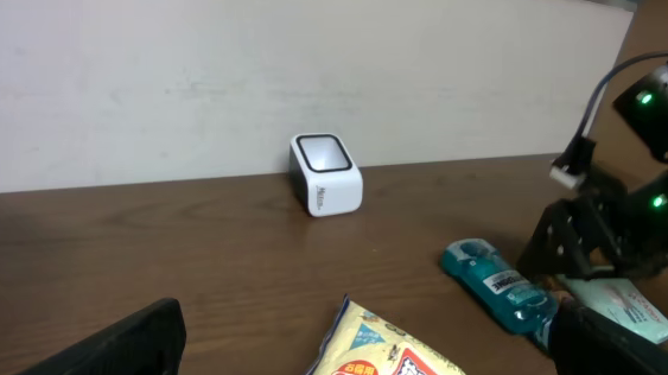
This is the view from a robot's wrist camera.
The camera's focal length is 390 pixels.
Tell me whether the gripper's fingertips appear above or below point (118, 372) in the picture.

Above

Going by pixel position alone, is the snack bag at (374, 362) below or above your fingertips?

Below

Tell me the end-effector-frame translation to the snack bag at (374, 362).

Right by 0.3 inches / down by 7.0 inches / forward by 5.2 inches

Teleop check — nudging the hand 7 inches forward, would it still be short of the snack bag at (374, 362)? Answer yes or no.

No

